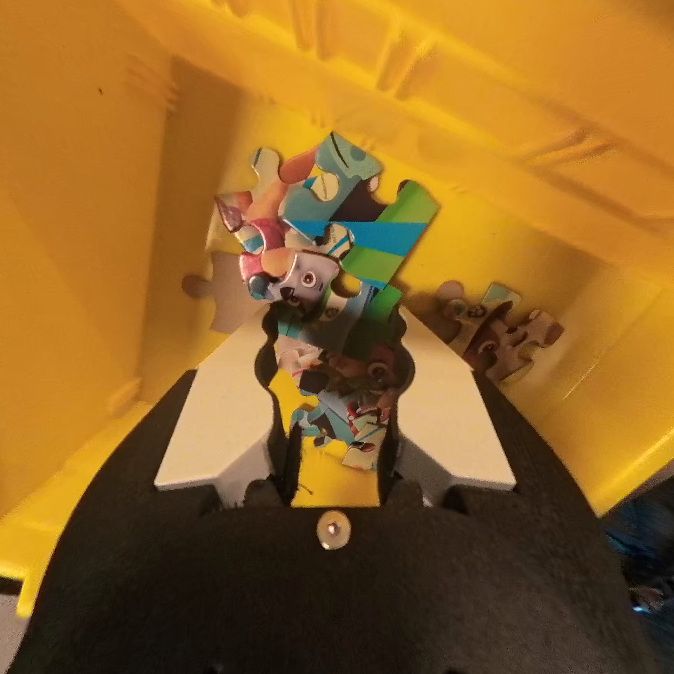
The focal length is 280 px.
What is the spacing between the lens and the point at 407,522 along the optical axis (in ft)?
0.168

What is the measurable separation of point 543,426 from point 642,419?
0.053 m

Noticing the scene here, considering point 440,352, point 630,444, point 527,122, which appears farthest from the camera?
point 630,444

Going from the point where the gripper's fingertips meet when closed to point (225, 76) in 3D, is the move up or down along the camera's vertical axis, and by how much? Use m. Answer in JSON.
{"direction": "up", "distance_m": 0.087}

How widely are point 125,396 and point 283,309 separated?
0.111 m

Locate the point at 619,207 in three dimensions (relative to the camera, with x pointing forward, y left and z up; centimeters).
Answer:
(9.2, -9.1, 4.2)

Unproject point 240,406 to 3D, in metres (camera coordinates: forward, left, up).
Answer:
(0.079, 0.027, -0.019)

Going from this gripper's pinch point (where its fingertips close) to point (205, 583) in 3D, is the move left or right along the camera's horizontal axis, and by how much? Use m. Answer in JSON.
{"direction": "left", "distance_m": 0.021}

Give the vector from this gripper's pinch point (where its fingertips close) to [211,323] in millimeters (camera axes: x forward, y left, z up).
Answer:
(11, 72, -7)

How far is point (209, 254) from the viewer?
14.7cm

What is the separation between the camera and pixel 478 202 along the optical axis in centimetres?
13.6

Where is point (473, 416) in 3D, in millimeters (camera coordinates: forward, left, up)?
(76, -37, -22)

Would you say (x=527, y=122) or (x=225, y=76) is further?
(x=225, y=76)

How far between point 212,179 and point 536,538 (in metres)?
0.168

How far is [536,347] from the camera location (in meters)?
0.169

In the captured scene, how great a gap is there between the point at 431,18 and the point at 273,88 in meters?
0.075

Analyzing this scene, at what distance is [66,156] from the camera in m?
0.090

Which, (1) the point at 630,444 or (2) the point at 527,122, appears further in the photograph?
(1) the point at 630,444

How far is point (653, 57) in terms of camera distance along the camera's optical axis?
0.044m

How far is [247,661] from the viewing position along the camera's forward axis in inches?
1.46

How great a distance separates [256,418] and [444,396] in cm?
5.3

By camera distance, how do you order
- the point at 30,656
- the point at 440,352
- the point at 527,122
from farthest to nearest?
the point at 440,352
the point at 527,122
the point at 30,656

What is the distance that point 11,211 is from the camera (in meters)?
0.082

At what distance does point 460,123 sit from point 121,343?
0.178m

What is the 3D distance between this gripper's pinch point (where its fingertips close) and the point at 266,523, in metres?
0.113

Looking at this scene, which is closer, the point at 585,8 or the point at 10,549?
the point at 585,8

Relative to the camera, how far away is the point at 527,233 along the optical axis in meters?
0.142
